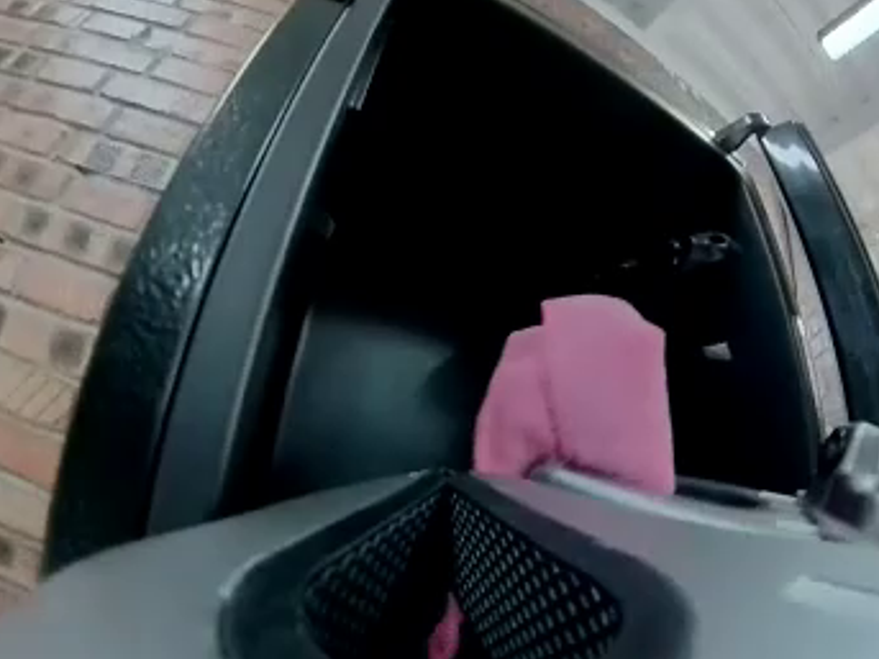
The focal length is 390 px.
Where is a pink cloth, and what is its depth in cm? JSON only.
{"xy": [577, 398], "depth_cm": 13.5}
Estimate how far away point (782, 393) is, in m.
0.215
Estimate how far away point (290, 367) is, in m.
0.357
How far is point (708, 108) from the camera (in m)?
1.600
